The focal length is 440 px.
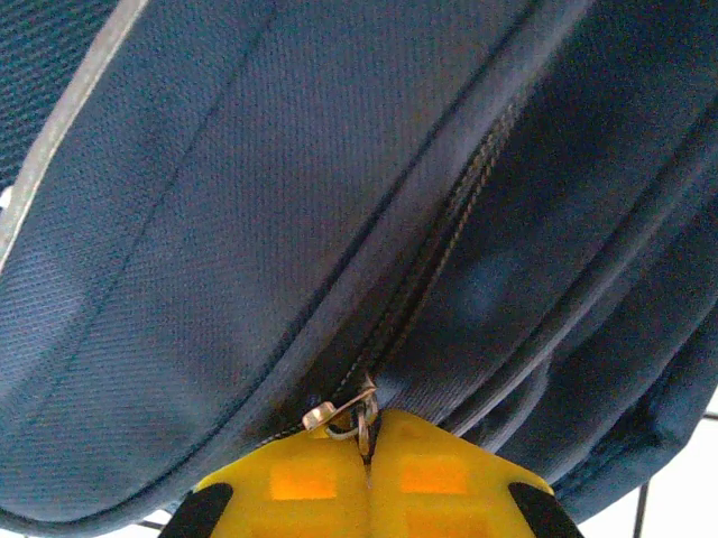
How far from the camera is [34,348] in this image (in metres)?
0.074

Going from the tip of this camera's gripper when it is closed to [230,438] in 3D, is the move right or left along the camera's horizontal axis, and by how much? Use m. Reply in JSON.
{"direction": "left", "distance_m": 0.026}

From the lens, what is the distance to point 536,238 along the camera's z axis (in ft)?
0.269

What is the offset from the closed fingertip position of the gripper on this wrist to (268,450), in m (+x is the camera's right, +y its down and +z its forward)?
(-0.017, -0.005, -0.020)

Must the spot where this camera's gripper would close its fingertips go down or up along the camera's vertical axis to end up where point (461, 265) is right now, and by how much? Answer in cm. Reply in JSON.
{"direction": "up", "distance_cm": 3.6}

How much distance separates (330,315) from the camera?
7.3cm

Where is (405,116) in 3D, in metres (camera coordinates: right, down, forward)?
(0.007, -0.022, 0.062)

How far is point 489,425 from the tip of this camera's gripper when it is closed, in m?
0.032

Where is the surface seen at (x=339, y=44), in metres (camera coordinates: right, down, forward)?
(-0.003, -0.032, 0.061)

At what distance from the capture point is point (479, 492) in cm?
6.1

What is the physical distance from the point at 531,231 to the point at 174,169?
0.204 ft

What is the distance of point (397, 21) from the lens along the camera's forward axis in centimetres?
5.9

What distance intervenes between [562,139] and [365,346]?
5.0 cm

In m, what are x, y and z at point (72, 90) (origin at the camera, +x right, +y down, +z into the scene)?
(-0.042, -0.027, 0.064)

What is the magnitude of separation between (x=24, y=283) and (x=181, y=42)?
0.046m

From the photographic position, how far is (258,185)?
2.65 inches

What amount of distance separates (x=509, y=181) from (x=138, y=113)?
0.198ft

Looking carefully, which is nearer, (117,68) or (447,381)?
(117,68)

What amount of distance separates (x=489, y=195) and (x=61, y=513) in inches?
4.03

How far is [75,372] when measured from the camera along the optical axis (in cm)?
7.6

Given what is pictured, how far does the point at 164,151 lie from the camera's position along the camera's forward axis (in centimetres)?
6.6

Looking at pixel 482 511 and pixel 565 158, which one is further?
pixel 565 158

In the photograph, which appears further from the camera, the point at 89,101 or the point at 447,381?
the point at 447,381

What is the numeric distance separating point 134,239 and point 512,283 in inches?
2.63

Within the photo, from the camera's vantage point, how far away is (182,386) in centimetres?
7.7
